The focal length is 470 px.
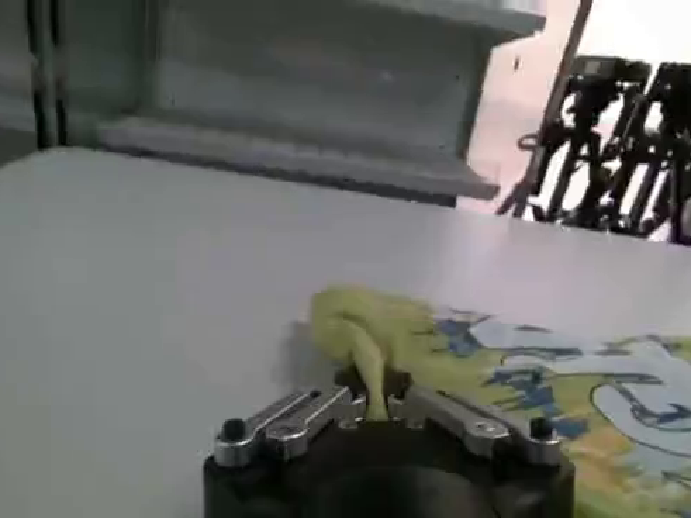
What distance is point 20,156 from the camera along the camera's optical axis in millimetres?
1295

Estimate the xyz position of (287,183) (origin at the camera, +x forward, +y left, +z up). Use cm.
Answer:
(57.0, 7.1, 9.2)

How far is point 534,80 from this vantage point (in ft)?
4.527

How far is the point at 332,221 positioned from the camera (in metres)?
0.471

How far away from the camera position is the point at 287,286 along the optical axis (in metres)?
0.326

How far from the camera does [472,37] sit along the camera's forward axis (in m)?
1.290

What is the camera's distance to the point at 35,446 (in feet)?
0.566

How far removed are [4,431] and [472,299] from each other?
294mm

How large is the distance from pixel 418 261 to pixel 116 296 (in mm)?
245

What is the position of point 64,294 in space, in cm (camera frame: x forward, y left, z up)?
(26.9, 16.4, -2.1)

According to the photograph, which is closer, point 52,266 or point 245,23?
point 52,266

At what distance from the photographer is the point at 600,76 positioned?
3.660ft

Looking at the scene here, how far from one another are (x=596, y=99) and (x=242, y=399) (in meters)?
1.249

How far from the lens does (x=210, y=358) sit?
9.43 inches

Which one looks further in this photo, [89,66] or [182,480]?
[89,66]

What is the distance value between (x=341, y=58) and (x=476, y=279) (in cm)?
107.8
